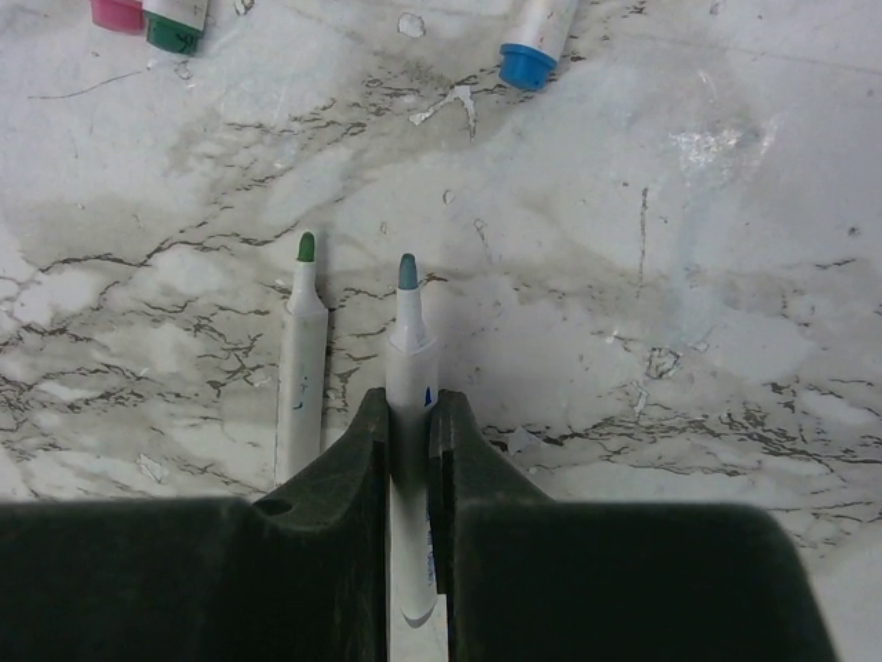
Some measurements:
The scene depth at the marker near (x=305, y=324) is 14.3 cm.
The approach depth from the fingertips to the green cap near (x=170, y=35) is about 5.4 cm.
From the hand's current position, the marker near (x=305, y=324) is to the left.
The sideways correction needed to align the end effector with the green cap near (x=170, y=35) is 5.7 cm left.
